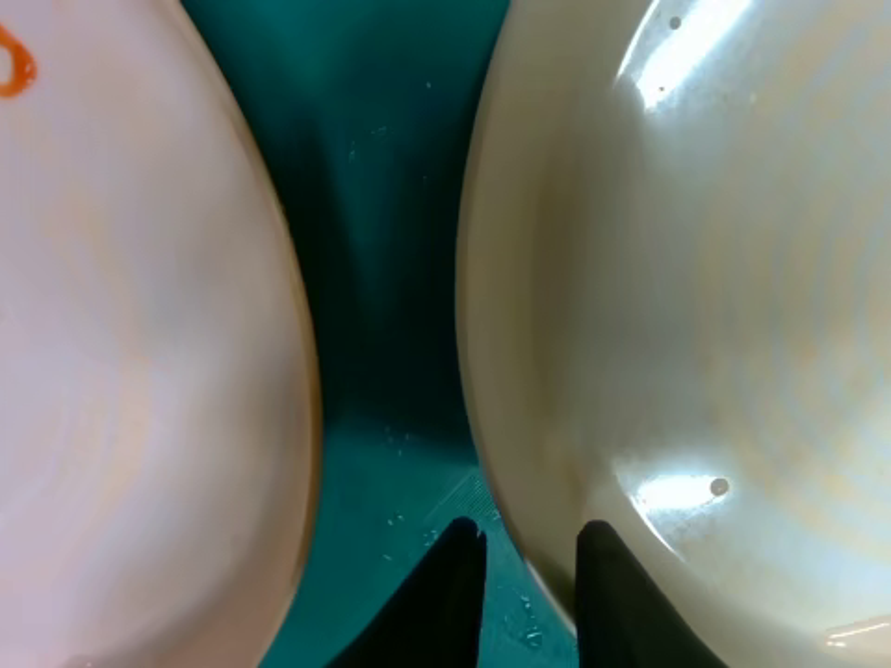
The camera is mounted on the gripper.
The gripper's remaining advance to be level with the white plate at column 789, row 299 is 0.8 inches.
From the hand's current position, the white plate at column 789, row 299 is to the right.
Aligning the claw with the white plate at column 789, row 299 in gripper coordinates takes 1.7 inches right and 1.4 inches up.
